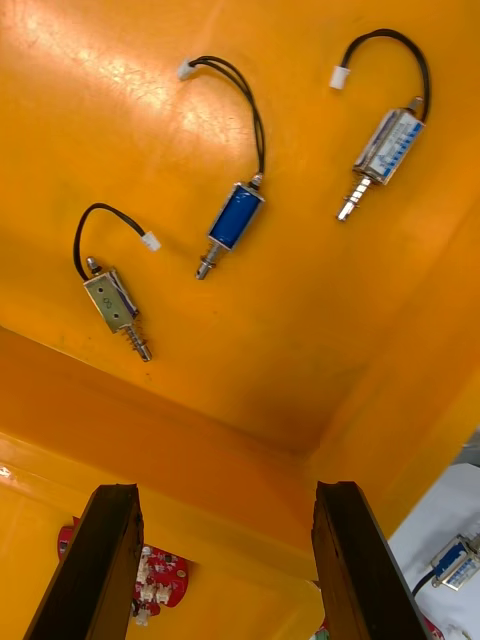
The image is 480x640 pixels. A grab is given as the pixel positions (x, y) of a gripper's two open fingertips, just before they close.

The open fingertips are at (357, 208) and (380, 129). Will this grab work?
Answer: No

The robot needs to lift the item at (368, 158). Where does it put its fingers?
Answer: [[336, 149], [399, 190]]

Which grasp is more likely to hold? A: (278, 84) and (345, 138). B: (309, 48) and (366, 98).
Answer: B

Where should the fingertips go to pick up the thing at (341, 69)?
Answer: [[326, 46], [367, 72]]

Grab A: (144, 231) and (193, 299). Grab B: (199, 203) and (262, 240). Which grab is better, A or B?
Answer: B

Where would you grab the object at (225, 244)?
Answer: [[194, 207], [261, 247]]

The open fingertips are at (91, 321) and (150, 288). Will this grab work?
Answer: Yes

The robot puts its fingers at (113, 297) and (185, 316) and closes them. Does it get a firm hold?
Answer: No

